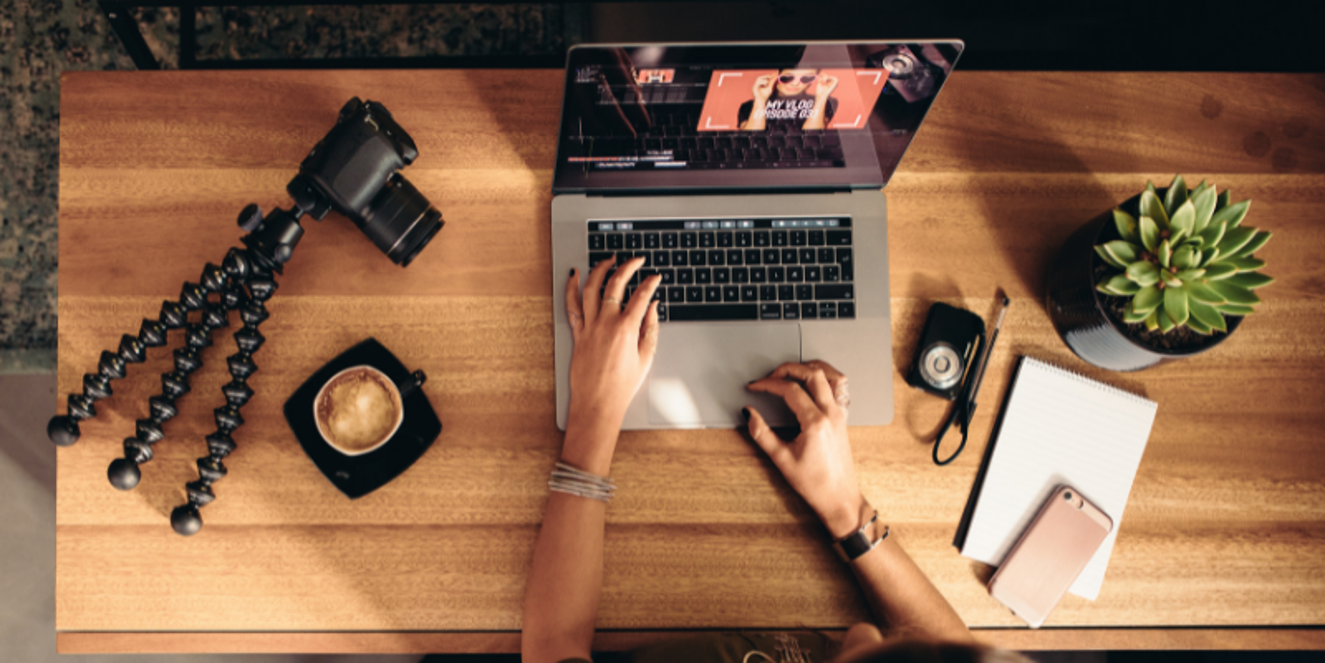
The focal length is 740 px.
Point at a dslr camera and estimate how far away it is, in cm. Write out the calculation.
Pixel: (368, 181)
Edges: (332, 128), (418, 254)
Apparent span = √((418 − 332)² + (254 − 128)²) = 153 px
Physical span ≈ 14.1 cm
Depth = focal length × physical span / apparent span = 740 × 14.1 / 153 = 68.2 cm
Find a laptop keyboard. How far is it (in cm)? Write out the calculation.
Pixel: (737, 267)
Edges: (592, 254), (853, 277)
Apparent span = √((853 − 592)² + (277 − 254)²) = 262 px
Physical span ≈ 27.2 cm
Depth = focal length × physical span / apparent span = 740 × 27.2 / 262 = 76.8 cm
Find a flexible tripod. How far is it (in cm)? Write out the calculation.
Pixel: (232, 292)
Edges: (120, 488), (282, 209)
Apparent span = √((282 − 120)² + (488 − 209)²) = 323 px
Physical span ≈ 30.8 cm
Depth = focal length × physical span / apparent span = 740 × 30.8 / 323 = 70.6 cm
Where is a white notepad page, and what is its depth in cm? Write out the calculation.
Pixel: (1059, 456)
Edges: (996, 564), (1103, 385)
Apparent span = √((1103 − 996)² + (564 − 385)²) = 209 px
Physical span ≈ 21.4 cm
Depth = focal length × physical span / apparent span = 740 × 21.4 / 209 = 75.8 cm
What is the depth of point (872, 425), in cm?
76.8
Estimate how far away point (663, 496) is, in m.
0.760
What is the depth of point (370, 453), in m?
0.734
